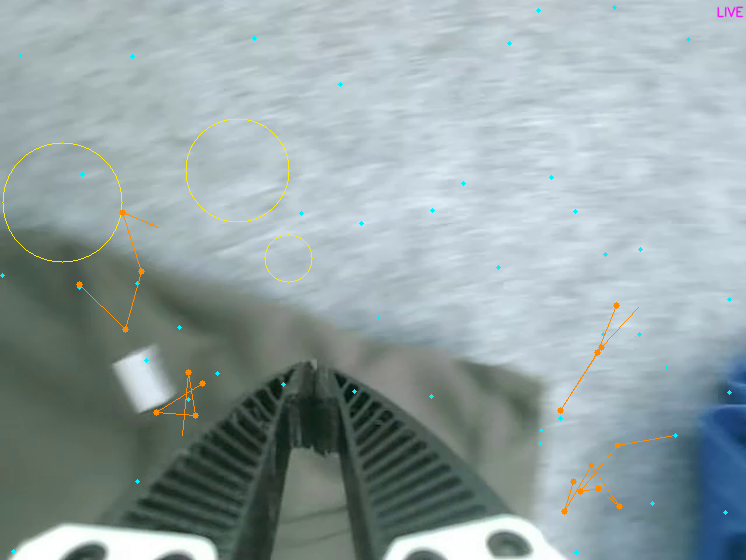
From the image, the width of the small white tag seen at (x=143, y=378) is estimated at 14 millimetres.
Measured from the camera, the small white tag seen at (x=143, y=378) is 176 millimetres away.
